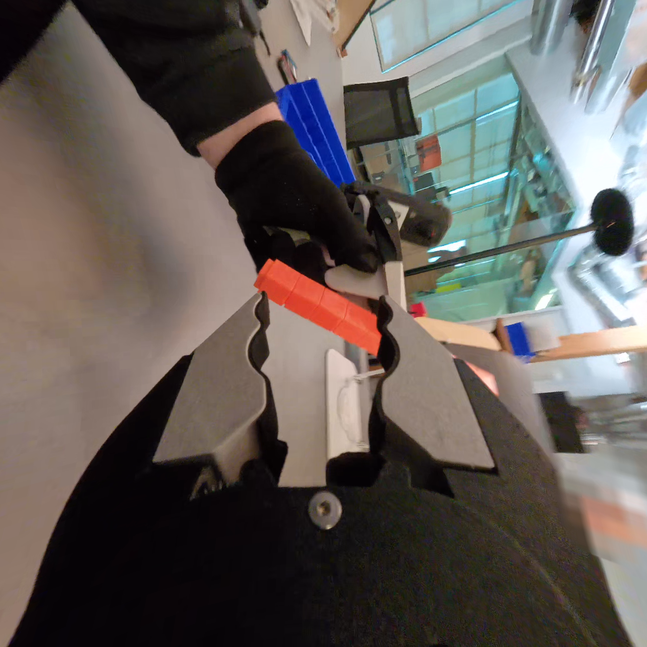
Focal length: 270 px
- Which has the larger distance to the camera, the surface at (16, 549) or the surface at (429, 308)?
- The surface at (429, 308) is the farther one.
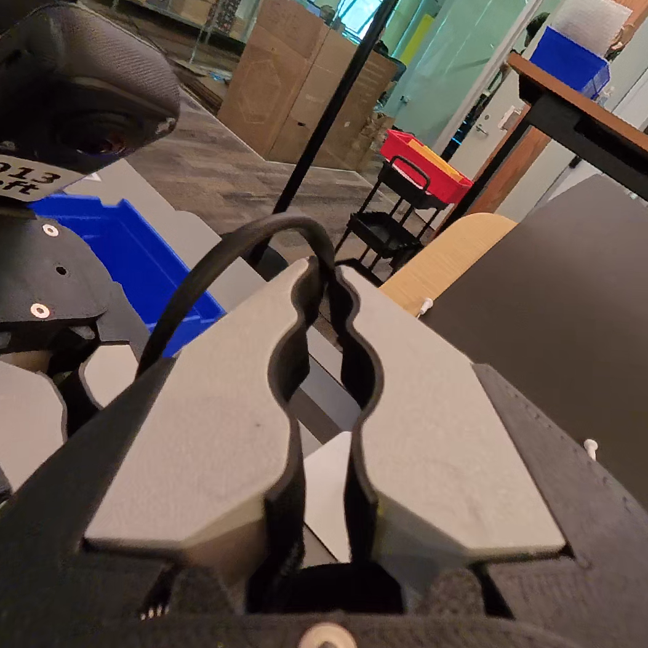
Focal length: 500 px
- Which has the larger distance to the camera, the surface at (156, 71) or the surface at (480, 559)?
- The surface at (156, 71) is the farther one.
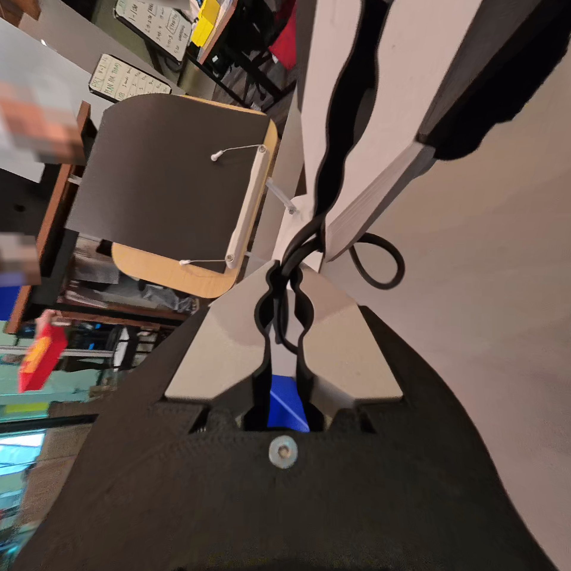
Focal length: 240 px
- Which has the larger distance to the camera, the surface at (23, 411) or the surface at (484, 427)?
- The surface at (23, 411) is the farther one.
